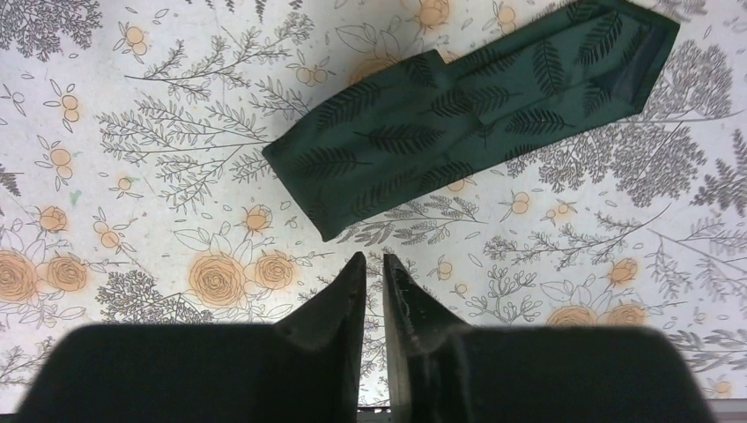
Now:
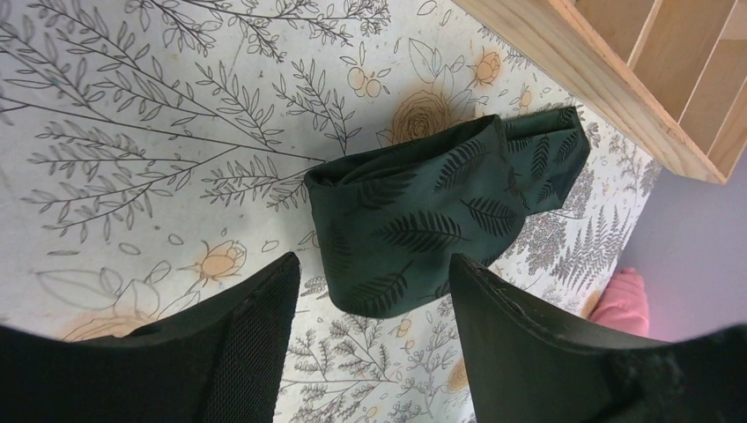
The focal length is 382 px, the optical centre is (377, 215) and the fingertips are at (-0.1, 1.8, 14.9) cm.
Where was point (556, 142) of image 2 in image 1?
[570, 41]
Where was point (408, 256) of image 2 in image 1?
[316, 184]
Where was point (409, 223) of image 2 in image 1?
[307, 160]
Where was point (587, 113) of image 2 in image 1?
out of view
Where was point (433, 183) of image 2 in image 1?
[316, 126]
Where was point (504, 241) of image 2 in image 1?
[419, 157]
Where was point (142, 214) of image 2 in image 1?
[206, 195]
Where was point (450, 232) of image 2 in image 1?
[344, 159]
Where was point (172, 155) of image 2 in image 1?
[210, 159]
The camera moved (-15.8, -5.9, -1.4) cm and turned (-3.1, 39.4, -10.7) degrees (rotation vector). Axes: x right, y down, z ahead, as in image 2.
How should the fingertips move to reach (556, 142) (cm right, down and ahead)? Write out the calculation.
Same point in image 1: (570, 41)
Lens distortion: small
Without the rotation = (570, 41) rotated by (3.1, -39.4, 10.7) degrees = (322, 48)
Parallax in x = 322 - 556 = -234 px
Pixels from centre = 322 - 377 = -55 px
Depth = (focal length * move right - pixels from centre * move ahead) / parallax = (382 * (-15.8) - (-55) * (-1.4)) / (-234) = (-6035.6 - 77) / (-234) = -6112.6 / (-234) = 26.1 cm
Right of the camera ≈ 12.4 cm
Down from the camera ≈ -5.1 cm
From the fingertips = (right, down, depth) - fingertips = (12.4, -5.1, 26.1) - (-0.1, 1.8, 14.9) = (12.5, -6.9, 11.2) cm
Would closing now pinch that exact spot? no
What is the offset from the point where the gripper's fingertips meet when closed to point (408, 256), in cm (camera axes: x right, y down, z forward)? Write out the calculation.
Same point in image 1: (316, 184)
Lens distortion: small
Without the rotation = (316, 184) rotated by (3.1, -39.4, 10.7) degrees = (-39, 93)
Parallax in x = -39 - 408 = -447 px
Pixels from centre = -39 - 377 = -416 px
Depth = (focal length * move right - pixels from centre * move ahead) / parallax = (382 * (-15.8) - (-416) * (-1.4)) / (-447) = (-6035.6 - 582.4) / (-447) = -6618 / (-447) = 14.8 cm
Right of the camera = (x - centre x) * depth / focal length = (408 - 377) * 14.8 / 382 = 1.2 cm
Down from the camera = (y - centre y) * depth / focal length = (256 - 215) * 14.8 / 382 = 1.6 cm
From the fingertips = (right, down, depth) - fingertips = (1.2, 1.6, 14.8) - (-0.1, 1.8, 14.9) = (1.3, -0.2, -0.1) cm
Would closing now pinch that exact spot? yes
